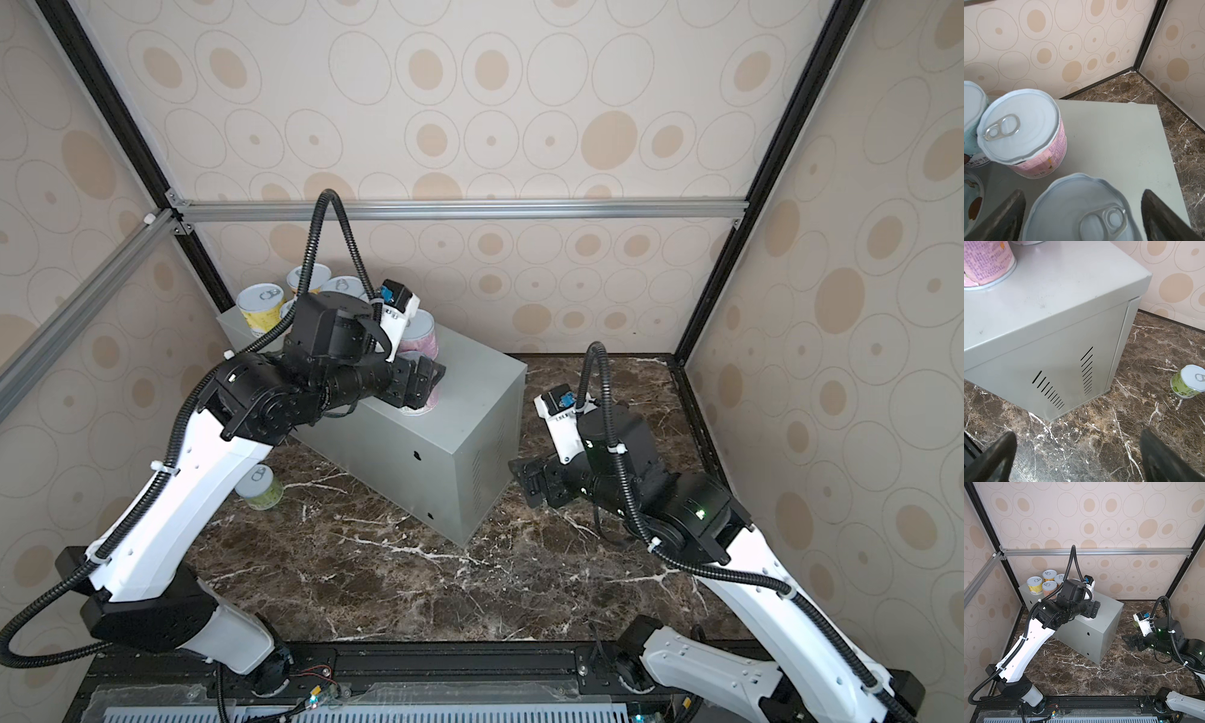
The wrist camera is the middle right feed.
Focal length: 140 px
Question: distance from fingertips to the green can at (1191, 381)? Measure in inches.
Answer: Approx. 16.4 in.

